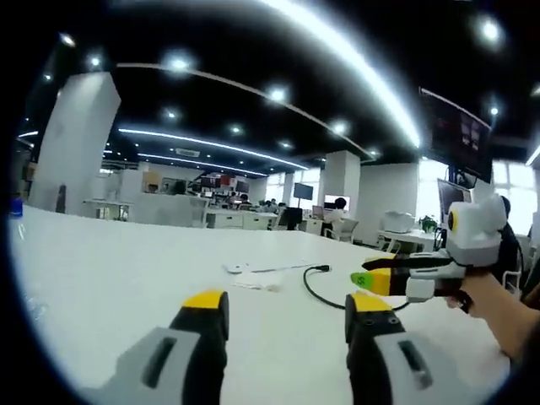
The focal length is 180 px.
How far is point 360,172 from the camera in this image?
540.0cm

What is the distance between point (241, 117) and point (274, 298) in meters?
4.083

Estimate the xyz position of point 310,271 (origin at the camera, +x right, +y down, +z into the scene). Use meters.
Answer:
(0.069, 0.165, 0.446)

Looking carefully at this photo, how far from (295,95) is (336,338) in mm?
3283

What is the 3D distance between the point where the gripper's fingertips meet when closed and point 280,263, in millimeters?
366

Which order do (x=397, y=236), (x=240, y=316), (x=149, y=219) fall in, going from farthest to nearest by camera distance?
(x=397, y=236) > (x=149, y=219) > (x=240, y=316)

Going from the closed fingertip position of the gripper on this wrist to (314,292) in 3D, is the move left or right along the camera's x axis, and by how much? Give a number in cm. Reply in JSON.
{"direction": "right", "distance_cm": 6.0}

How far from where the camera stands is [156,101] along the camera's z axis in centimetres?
252.7

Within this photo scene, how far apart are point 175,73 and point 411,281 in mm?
3482

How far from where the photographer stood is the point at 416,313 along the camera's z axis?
0.698 feet

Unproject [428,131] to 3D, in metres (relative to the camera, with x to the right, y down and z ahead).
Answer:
(2.877, -1.537, 2.418)

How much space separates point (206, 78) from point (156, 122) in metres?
2.320

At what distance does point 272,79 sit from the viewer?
2290mm

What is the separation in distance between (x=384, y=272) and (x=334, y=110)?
348.1 cm

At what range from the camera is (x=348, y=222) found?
3.121m

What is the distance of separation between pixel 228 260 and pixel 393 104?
2.678 meters

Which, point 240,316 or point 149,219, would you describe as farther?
point 149,219

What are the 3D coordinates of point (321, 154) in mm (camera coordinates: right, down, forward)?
(1188, -1665, 5287)

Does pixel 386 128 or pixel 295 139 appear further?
pixel 295 139

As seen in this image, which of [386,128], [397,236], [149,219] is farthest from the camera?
[386,128]

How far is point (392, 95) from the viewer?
1.679 meters

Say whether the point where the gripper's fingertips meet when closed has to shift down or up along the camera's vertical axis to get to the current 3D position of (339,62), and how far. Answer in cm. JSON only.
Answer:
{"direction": "up", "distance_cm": 199.9}

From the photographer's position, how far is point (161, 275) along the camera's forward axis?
10.78 inches

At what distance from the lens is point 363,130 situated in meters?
3.375

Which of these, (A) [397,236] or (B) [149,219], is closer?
(B) [149,219]

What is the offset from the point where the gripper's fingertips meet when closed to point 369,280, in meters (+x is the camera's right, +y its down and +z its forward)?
(0.095, 0.027, 0.041)

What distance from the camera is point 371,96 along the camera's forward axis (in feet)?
7.324
